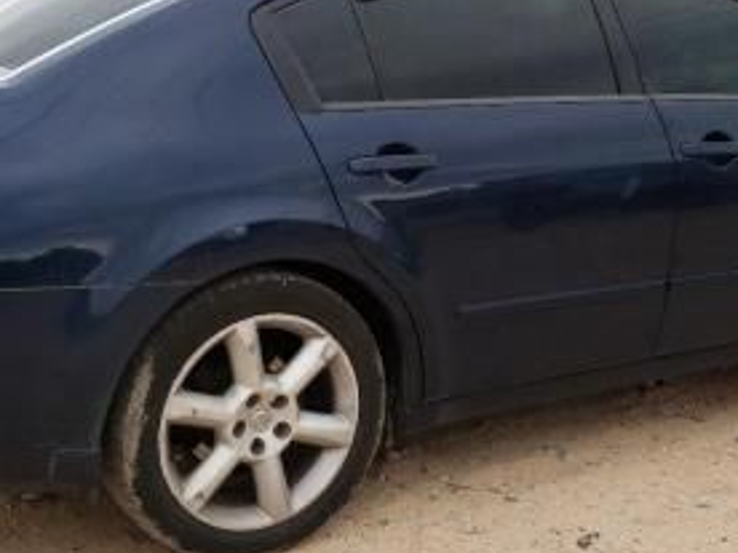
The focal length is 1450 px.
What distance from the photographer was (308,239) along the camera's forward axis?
3.45 meters

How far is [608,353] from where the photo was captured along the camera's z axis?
410 cm

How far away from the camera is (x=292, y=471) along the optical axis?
12.1ft

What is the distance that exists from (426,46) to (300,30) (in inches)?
14.5

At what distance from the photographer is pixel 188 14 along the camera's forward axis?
3490 mm

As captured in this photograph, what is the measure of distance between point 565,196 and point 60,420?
1474 millimetres

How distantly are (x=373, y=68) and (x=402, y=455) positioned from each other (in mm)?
1238

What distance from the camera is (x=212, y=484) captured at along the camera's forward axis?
11.4ft

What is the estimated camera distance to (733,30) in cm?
439

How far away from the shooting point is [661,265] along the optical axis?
13.5ft

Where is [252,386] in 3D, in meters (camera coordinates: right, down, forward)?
(-0.28, 0.26, 3.46)

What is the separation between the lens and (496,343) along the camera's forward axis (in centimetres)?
387

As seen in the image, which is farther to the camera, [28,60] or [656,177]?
[656,177]

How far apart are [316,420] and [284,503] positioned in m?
0.22

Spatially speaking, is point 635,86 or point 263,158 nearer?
point 263,158

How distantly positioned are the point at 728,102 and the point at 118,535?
2.15 metres

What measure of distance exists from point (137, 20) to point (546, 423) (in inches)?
74.8

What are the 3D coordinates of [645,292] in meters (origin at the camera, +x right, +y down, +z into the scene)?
(0.79, 0.05, 4.11)

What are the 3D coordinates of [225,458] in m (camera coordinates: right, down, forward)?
(-0.34, 0.43, 3.47)

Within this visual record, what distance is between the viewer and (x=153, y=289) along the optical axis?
326 cm
